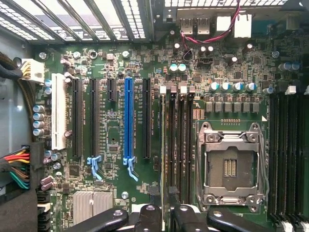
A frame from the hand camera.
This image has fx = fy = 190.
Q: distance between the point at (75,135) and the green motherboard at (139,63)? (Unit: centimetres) 11.2 cm.
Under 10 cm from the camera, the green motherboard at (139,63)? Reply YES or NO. NO.
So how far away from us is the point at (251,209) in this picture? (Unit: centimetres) 21.8 cm.
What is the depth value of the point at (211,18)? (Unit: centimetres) 20.3 cm.
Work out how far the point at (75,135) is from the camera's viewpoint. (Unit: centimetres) 21.8 cm.
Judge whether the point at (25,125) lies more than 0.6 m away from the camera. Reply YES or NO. NO.
